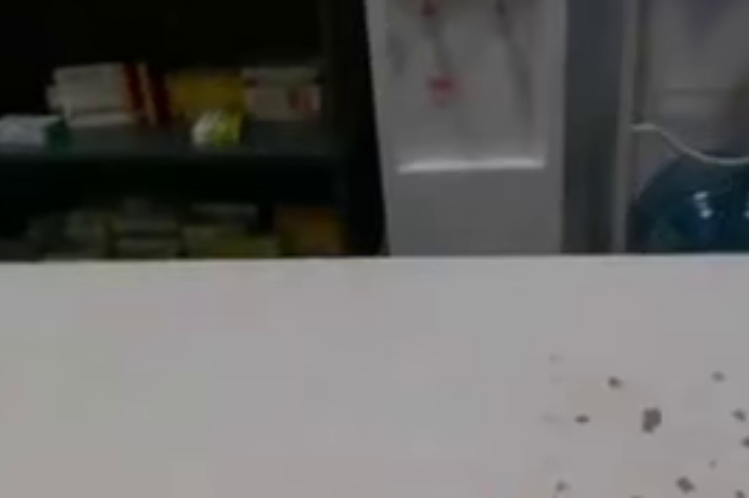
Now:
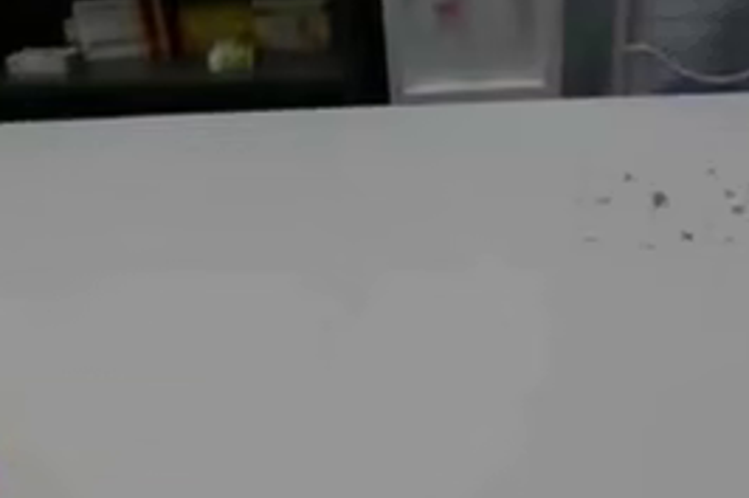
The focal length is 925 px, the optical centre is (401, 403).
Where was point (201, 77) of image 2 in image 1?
[185, 151]
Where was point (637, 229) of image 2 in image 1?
[626, 459]
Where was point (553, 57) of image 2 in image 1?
[554, 137]
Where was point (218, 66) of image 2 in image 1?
[202, 138]
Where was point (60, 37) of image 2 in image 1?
[42, 105]
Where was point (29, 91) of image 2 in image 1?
[7, 160]
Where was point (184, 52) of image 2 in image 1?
[170, 117]
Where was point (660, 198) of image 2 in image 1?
[653, 417]
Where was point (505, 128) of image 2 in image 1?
[468, 295]
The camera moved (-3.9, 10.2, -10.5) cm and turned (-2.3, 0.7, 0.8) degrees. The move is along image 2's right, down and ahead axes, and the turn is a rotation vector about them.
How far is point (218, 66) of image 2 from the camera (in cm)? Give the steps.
Match in image 1: (202, 138)
Lens distortion: small
Without the rotation = (202, 138) rotated by (2.3, -0.7, -0.8) degrees = (184, 99)
Parallax in x = 184 - 218 = -34 px
Pixels from centre = 184 - 401 = -217 px
Depth = (focal length × move right - pixels from centre × move ahead) / parallax = (925 × (-3.9) - (-217) × (-10.5)) / (-34) = (-3607.5 - 2278.5) / (-34) = -5886 / (-34) = 173.1 cm
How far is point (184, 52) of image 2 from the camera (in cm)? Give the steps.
Match in image 1: (170, 117)
Lens distortion: small
Without the rotation = (170, 117) rotated by (2.3, -0.7, -0.8) degrees = (150, 78)
Parallax in x = 150 - 184 = -34 px
Pixels from centre = 150 - 401 = -251 px
Depth = (focal length × move right - pixels from centre × move ahead) / parallax = (925 × (-3.9) - (-251) × (-10.5)) / (-34) = (-3607.5 - 2635.5) / (-34) = -6243 / (-34) = 183.6 cm
